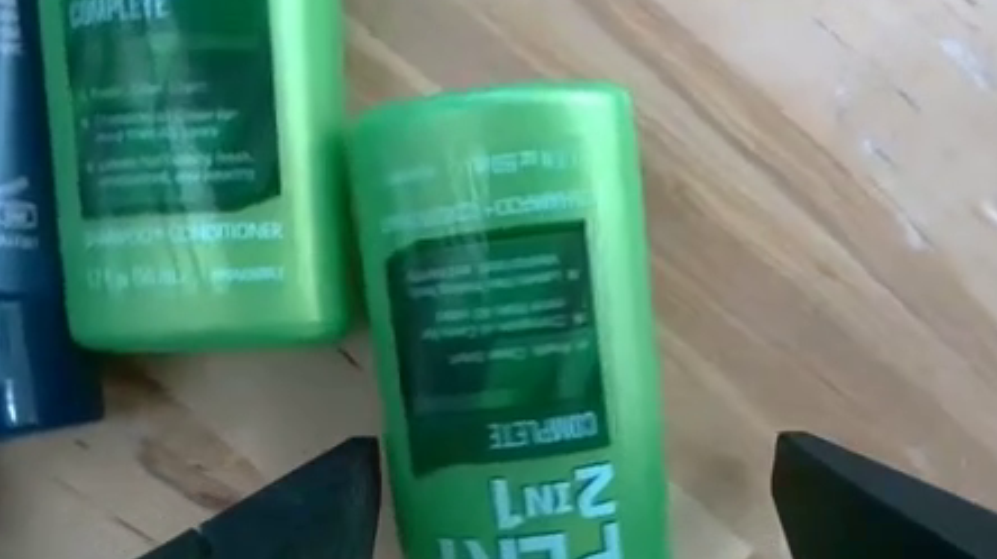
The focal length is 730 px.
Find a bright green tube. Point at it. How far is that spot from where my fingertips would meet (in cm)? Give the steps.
Where the fingertips would meet: pixel (592, 460), depth ≈ 10.9 cm
Bright green tube: pixel (495, 169), depth ≈ 8.1 cm
Ahead = object depth − fingertip depth = 8.1 − 10.9 = -2.8 cm
Right of the fingertips ≈ -1.3 cm
Down from the fingertips ≈ -3.7 cm
Straight-line distance = √(ahead² + right² + down²) = √((-2.8)² + (-1.3)² + (-3.7)²) = 4.8 cm
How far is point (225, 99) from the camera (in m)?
0.087
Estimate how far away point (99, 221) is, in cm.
8.8
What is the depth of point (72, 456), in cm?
11.7
